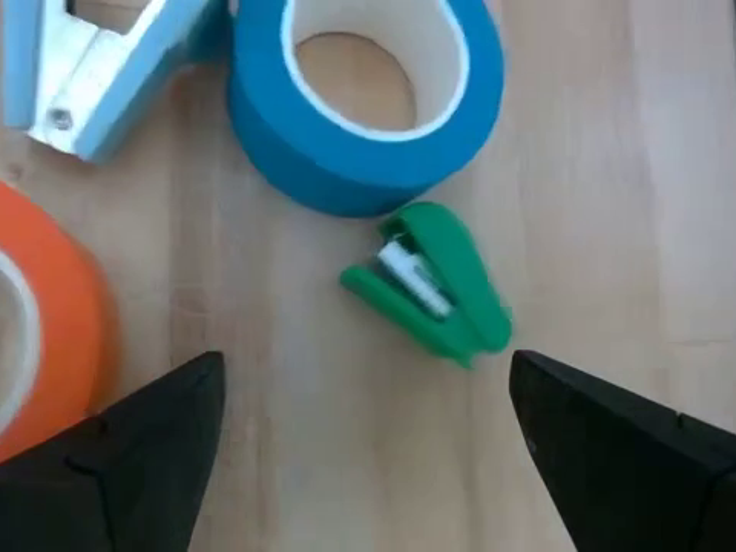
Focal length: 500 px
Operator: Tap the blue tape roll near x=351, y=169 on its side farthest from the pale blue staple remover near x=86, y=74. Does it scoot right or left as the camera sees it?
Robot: left
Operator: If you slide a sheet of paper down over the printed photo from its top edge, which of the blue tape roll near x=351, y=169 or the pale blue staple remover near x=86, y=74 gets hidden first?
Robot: the pale blue staple remover
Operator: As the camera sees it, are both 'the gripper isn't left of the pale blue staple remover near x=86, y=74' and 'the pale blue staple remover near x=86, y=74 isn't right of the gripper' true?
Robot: yes
